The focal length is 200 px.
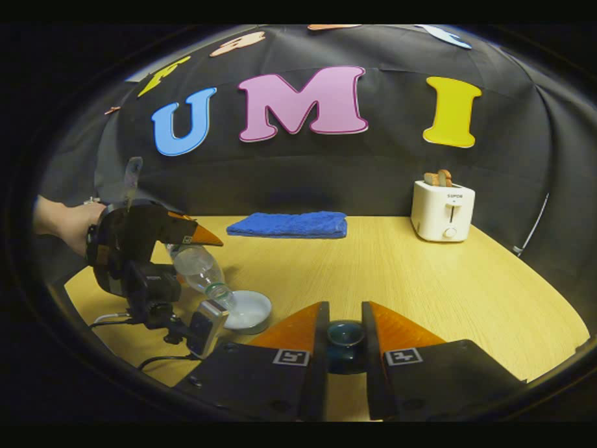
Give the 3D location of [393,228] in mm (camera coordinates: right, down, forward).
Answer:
(253, 10, 486)

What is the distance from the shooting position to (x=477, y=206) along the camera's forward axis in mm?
436

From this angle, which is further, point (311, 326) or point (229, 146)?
point (229, 146)

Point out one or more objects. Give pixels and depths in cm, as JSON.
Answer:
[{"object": "teacup lid", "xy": [346, 343], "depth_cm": 8.8}]

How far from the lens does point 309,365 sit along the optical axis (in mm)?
59

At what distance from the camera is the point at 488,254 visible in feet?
0.905

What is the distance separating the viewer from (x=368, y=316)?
106 millimetres

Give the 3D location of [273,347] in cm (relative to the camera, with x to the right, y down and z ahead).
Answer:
(-1.7, 6.7, 7.8)

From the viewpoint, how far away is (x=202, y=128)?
532mm

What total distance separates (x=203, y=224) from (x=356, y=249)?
1.900 ft

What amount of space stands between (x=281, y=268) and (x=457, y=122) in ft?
2.060

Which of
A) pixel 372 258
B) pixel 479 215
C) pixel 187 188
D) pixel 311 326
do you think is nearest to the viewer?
pixel 311 326

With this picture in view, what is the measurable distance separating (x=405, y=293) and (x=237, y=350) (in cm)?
26.2

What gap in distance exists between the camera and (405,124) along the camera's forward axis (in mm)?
396

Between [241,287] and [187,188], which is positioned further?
[187,188]

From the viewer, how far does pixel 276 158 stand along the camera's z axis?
0.556 meters

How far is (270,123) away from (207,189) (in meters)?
0.375

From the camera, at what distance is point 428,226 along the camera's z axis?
372 mm
